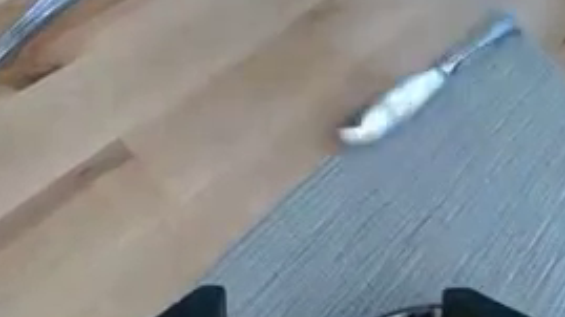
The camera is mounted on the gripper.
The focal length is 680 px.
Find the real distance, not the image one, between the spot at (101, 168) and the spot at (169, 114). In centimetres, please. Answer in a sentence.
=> It comes to 4.9 cm.
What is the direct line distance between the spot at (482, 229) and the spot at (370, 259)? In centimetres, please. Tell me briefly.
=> Roughly 8.5 cm in a straight line.
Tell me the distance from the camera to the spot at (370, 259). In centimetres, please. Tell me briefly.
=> Approximately 35.7 cm.
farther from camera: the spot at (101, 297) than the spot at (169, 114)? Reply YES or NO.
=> NO.
